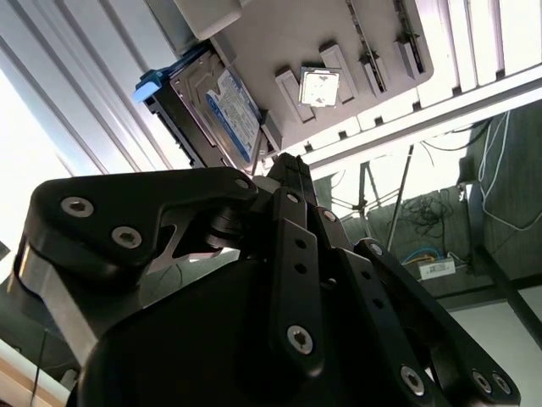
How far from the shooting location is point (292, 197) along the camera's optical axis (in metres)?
0.124

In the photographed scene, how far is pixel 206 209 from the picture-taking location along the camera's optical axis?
10.4cm

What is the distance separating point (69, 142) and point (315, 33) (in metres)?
0.301

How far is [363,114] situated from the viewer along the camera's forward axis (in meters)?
0.355

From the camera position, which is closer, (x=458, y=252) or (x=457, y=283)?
(x=458, y=252)

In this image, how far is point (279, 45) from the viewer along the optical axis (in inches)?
12.31

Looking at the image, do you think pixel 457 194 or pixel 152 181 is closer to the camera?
pixel 152 181

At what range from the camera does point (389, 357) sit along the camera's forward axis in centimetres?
6.8

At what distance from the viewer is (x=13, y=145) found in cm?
39.5

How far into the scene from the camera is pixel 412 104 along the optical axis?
347mm

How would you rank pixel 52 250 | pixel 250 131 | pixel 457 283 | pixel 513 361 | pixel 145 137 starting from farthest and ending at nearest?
pixel 457 283 > pixel 513 361 > pixel 145 137 > pixel 250 131 > pixel 52 250

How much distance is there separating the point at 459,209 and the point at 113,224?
1.554m

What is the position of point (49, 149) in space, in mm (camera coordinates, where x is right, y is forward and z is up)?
(-263, 396, 62)

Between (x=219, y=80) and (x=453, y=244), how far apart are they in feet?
4.978

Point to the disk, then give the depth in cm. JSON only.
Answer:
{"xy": [215, 105], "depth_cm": 23.8}

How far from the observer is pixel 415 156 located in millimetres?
1280

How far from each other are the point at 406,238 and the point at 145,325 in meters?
1.559

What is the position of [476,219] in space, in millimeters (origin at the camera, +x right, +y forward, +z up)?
(877, 1410, -74)
